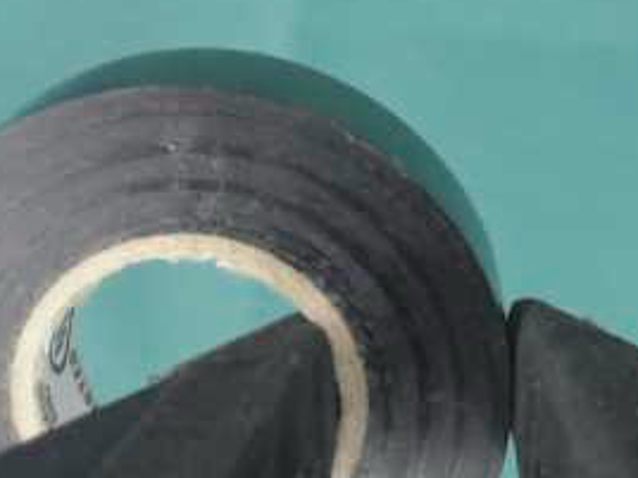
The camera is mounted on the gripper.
1. How far away does pixel (x=108, y=1) sit from the point where this was shot?
A) 14 in
B) 29 in
A)
2. How far away does pixel (x=351, y=39) sit from the point where this was shot?
A) 3 in
B) 8 in
C) 4 in
D) 14 in
D)
3. How far away does pixel (x=253, y=324) sit from the point where this was shot?
A) 29 in
B) 15 in
B)
4. How far away does pixel (x=258, y=441) sit from the point where this was shot?
A) 3 in
B) 5 in
B)
5. How far away does pixel (x=282, y=476) sit from the point where this was shot?
A) 3 in
B) 5 in
B)
6. How far away does pixel (x=229, y=1) sit from the point where this was shot?
A) 27 in
B) 4 in
C) 7 in
D) 14 in
D)
7. Give me the range from the camera to pixel (x=420, y=189).
A) 3 in
B) 6 in
C) 1 in
D) 2 in
B)
